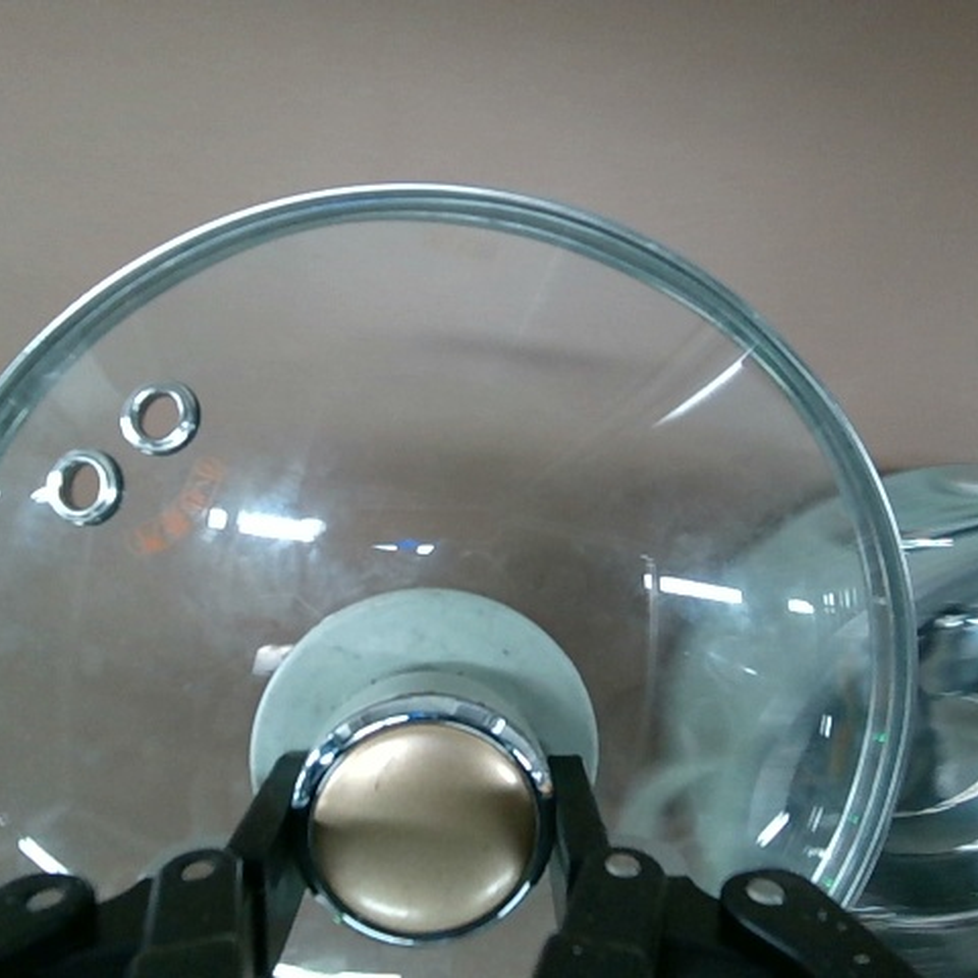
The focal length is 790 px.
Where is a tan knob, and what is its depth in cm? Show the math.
Location: (424, 813)
Edge pixels: (310, 830), (536, 830)
Size in the image = 536 - 310 = 226 px
True size: about 3.7 cm
Depth = focal length * true size / size in the image = 790 * 3.7 / 226 = 12.9 cm
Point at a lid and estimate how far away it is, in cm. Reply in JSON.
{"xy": [168, 483], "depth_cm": 19.5}
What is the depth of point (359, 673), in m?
0.151
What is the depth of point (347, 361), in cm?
20.0
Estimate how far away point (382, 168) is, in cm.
38.1
